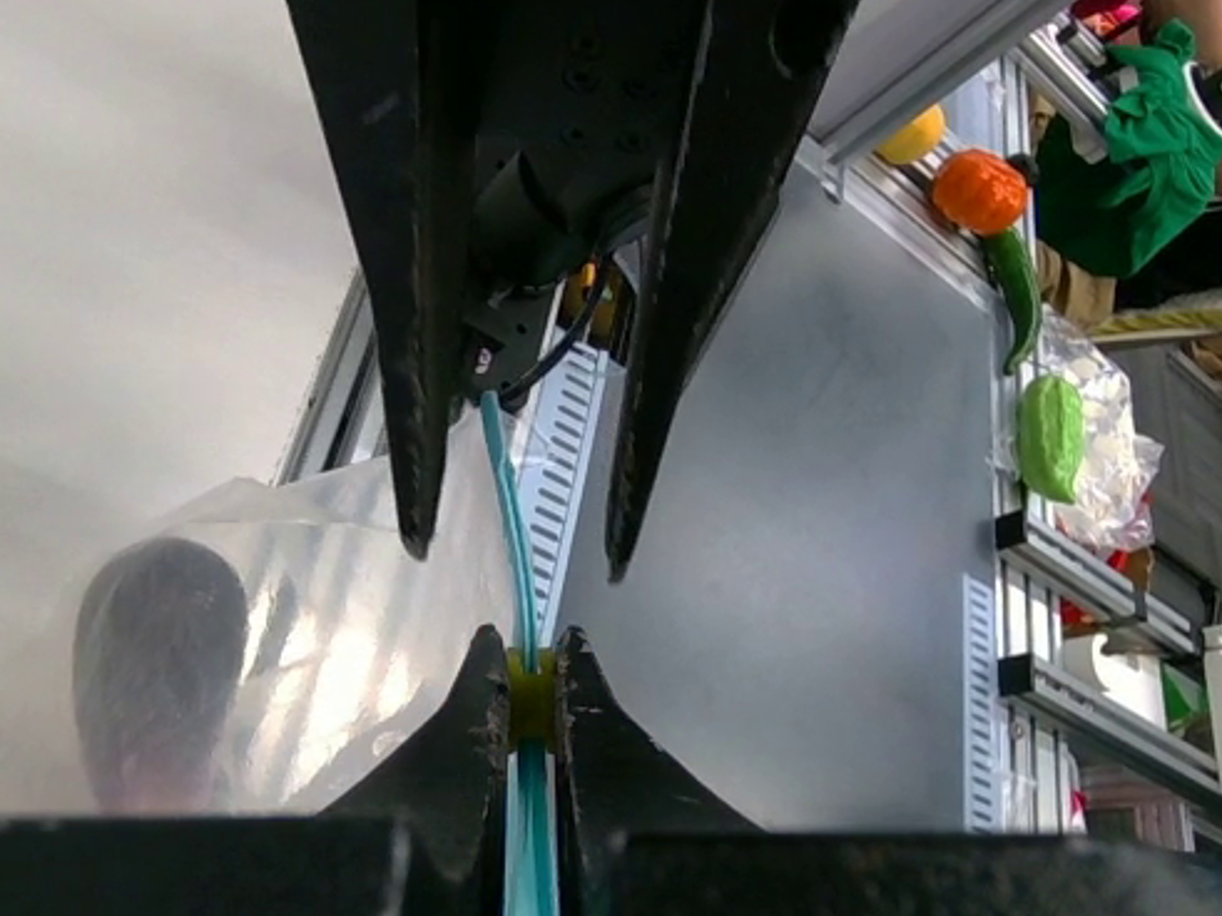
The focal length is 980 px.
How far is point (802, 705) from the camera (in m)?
0.584
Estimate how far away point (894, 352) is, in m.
0.762
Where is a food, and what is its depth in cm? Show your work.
Location: (1049, 404)
Endpoints: (1019, 438), (1083, 438)
Span in the image = 1083 - 1019 = 64 px
Real span ≈ 5.3 cm
Depth = focal length * real span / span in the image = 980 * 5.3 / 64 = 81.2 cm
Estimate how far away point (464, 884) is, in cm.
4.3
